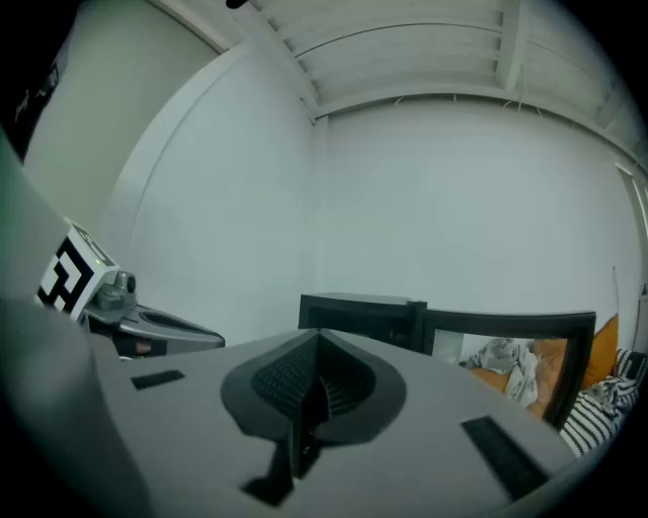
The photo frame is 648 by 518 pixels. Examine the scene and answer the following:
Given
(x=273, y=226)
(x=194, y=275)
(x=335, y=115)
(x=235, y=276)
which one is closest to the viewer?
(x=194, y=275)

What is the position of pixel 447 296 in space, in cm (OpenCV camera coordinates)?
(66.0, 21.3, 68.0)

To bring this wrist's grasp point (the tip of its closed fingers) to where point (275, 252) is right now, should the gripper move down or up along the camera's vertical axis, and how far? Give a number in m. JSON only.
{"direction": "up", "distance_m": 0.082}

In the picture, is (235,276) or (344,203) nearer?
(235,276)

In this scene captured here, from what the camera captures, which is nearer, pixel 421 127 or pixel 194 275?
pixel 194 275

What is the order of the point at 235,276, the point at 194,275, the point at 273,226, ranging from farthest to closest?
1. the point at 273,226
2. the point at 235,276
3. the point at 194,275

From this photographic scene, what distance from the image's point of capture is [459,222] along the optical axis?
0.699 m

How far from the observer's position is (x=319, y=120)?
4.043ft

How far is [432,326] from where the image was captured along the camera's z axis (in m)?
0.270

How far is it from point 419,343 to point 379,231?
71.4cm

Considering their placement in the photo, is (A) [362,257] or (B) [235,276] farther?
(A) [362,257]

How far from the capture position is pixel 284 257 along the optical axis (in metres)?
0.915

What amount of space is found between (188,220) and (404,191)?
3.716 ft

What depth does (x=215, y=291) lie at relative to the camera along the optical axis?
0.550 metres

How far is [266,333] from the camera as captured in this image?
766 millimetres

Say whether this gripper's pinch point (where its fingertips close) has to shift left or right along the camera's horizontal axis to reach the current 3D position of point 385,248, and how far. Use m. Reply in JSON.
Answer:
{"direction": "right", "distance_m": 0.365}

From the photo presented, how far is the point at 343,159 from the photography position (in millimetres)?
1085

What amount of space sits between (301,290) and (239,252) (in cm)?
49.3

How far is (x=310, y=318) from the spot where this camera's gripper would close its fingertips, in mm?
411

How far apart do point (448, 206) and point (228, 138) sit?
1.250m

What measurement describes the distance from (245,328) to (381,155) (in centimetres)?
139.5

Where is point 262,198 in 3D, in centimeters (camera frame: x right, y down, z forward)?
(-33.9, -32.3, 77.9)

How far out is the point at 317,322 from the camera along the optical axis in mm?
497

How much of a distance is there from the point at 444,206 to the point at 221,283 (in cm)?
123.7

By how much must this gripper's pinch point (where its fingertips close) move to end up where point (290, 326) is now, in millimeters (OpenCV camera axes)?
(-216, 397, 828)

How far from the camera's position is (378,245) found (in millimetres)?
881

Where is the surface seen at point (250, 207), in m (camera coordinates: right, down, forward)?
(-0.374, -0.252, 0.714)
